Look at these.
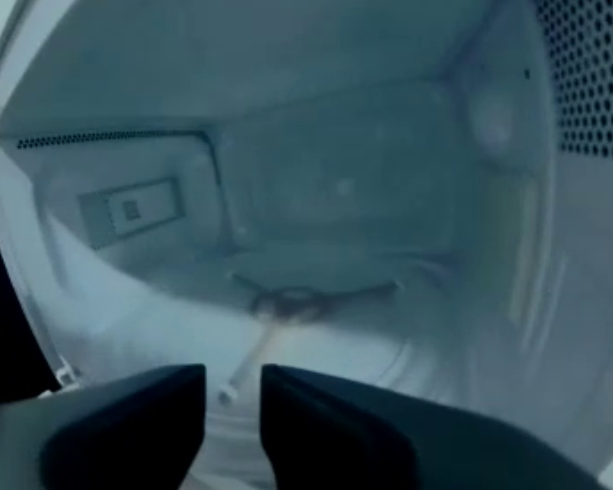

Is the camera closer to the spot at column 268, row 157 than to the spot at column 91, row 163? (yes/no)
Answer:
No.
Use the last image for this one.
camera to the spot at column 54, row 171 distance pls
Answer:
About 14.5 centimetres.
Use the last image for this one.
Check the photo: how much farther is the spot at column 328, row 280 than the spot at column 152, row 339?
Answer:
About 7.8 centimetres.
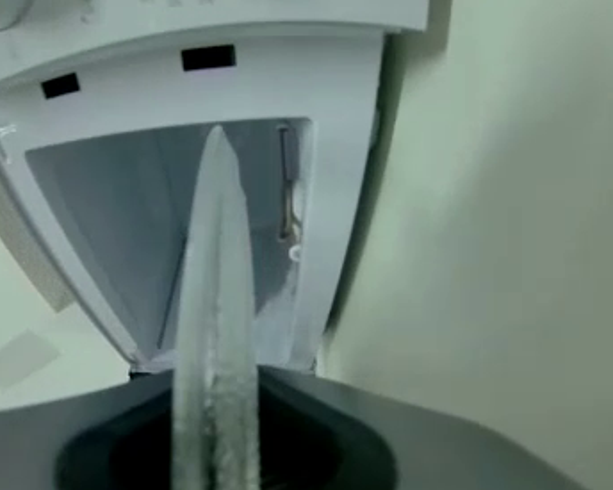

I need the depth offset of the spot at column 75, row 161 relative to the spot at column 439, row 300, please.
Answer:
About 2.3 centimetres.
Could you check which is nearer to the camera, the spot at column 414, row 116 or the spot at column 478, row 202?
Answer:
The spot at column 478, row 202.
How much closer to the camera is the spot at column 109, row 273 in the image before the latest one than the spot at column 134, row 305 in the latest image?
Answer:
4.8 centimetres.
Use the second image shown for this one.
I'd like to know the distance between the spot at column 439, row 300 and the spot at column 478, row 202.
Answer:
About 5.0 centimetres.
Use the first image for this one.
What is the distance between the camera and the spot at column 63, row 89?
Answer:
About 8.6 centimetres.
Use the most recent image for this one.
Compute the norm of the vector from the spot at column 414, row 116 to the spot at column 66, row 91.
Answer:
About 17.9 centimetres.
